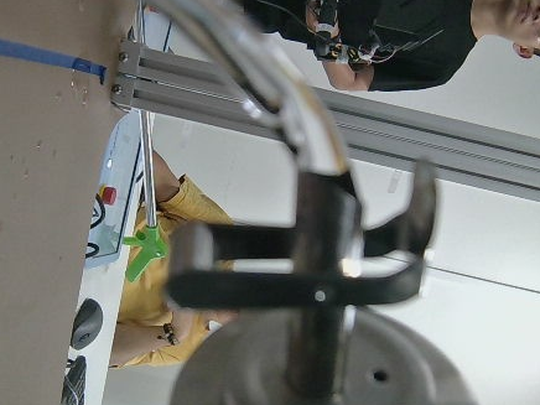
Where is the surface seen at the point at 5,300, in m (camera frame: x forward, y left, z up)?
(0.445, 0.209, -0.077)

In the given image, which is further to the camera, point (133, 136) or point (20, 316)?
point (133, 136)

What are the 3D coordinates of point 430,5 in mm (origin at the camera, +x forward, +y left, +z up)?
(1169, -322, 396)

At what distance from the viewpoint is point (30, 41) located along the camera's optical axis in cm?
39.1

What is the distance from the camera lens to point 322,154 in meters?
0.158

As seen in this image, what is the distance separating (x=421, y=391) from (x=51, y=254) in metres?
0.438

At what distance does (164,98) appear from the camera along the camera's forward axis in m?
0.577

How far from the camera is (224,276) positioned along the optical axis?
0.495 feet

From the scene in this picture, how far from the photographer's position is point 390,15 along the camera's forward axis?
3.857ft

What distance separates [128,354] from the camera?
5.186ft

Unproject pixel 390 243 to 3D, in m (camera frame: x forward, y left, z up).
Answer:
(0.176, -0.037, -0.013)

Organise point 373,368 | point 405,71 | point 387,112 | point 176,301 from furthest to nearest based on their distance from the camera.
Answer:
point 405,71
point 387,112
point 373,368
point 176,301

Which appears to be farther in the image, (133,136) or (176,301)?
(133,136)

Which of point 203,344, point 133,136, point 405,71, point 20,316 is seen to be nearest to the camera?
point 203,344

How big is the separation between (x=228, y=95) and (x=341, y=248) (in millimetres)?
442

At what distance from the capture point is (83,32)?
0.481m

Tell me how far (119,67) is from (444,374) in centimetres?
48.1

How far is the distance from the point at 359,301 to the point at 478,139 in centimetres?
47.3

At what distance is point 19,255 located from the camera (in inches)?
17.86

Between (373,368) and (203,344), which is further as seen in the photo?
(203,344)

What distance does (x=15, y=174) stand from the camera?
0.413m

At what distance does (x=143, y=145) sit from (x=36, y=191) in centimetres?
53.7
